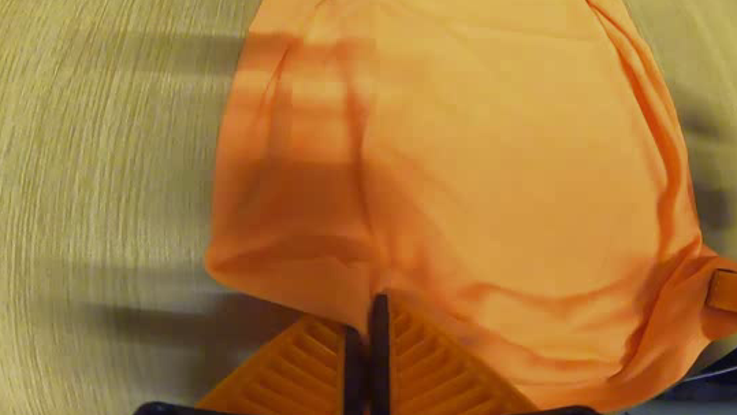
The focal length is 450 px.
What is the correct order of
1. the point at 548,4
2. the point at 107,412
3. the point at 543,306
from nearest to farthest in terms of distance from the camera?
1. the point at 107,412
2. the point at 543,306
3. the point at 548,4

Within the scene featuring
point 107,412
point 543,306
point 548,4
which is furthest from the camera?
point 548,4

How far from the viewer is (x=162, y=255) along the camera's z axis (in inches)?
7.68

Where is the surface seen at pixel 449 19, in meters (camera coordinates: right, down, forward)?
(0.055, -0.140, 0.262)

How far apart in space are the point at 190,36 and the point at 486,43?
0.190 meters

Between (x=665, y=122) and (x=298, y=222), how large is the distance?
0.911ft

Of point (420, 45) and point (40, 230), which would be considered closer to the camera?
point (40, 230)

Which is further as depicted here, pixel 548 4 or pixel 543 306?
pixel 548 4

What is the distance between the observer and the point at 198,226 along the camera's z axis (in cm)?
20.1

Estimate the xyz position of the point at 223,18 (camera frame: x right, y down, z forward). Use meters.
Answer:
(-0.088, -0.124, 0.227)

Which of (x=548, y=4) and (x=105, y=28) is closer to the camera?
(x=105, y=28)

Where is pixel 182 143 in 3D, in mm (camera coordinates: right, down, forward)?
(-96, -34, 208)

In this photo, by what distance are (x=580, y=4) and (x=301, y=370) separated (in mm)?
361

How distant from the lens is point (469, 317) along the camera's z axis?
0.211 meters

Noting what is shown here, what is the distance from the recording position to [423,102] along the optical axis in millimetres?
241

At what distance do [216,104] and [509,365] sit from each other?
217mm

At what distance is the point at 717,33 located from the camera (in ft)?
1.208

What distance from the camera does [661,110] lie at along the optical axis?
276mm

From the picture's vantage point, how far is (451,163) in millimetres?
235

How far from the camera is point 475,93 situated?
9.90 inches

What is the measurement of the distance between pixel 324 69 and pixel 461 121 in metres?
0.086

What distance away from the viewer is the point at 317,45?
0.769 ft

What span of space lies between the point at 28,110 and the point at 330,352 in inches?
8.58
